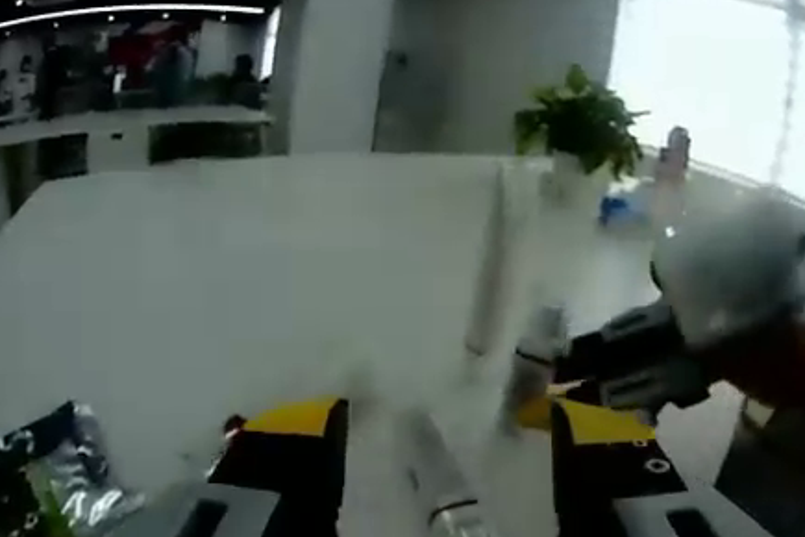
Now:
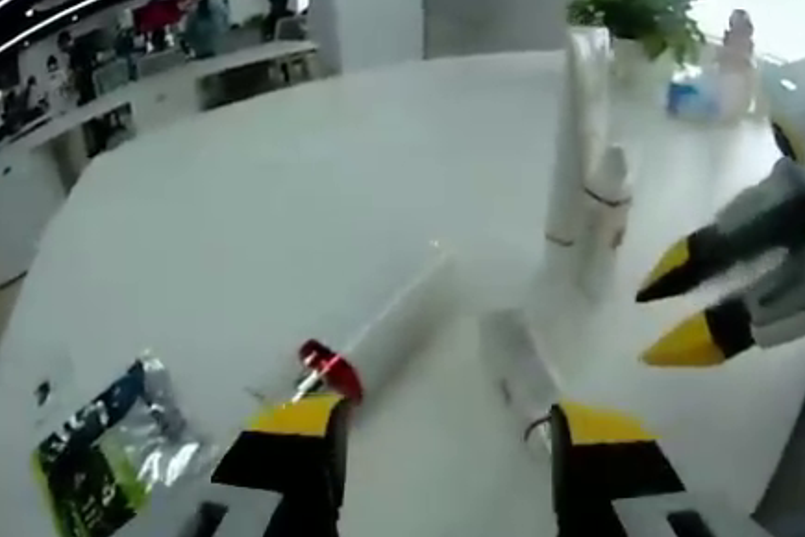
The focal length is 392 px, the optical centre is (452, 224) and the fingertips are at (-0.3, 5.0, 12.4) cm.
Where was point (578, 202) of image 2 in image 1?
[493, 317]
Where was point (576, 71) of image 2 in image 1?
[503, 202]
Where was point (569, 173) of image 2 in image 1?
[488, 289]
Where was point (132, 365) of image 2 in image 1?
[62, 405]
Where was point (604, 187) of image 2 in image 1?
[518, 311]
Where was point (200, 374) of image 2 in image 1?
[128, 430]
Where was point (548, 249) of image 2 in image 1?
[464, 355]
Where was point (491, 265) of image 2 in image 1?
[409, 367]
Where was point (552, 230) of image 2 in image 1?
[469, 338]
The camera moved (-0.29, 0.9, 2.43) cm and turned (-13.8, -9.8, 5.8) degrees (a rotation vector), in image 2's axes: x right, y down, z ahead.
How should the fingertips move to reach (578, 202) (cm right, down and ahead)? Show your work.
Same point in image 1: (493, 317)
Lens distortion: too large to triangulate
Depth by eye ≈ 26.1 cm
Right of the camera ≈ 8.7 cm
Down from the camera ≈ -1.5 cm
Offset = (right, down, depth) − fingertips = (8.7, -1.5, 26.1) − (-0.3, 5.0, 12.4) = (9.0, -6.5, 13.7) cm
Between the fingers? no
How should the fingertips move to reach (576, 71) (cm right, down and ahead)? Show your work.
Same point in image 1: (503, 202)
Lens distortion: too large to triangulate
Depth by eye ≈ 21.5 cm
Right of the camera ≈ 7.5 cm
Down from the camera ≈ -9.2 cm
Offset = (right, down, depth) − fingertips = (7.5, -9.2, 21.5) − (-0.3, 5.0, 12.4) = (7.8, -14.2, 9.1) cm
Between the fingers? no
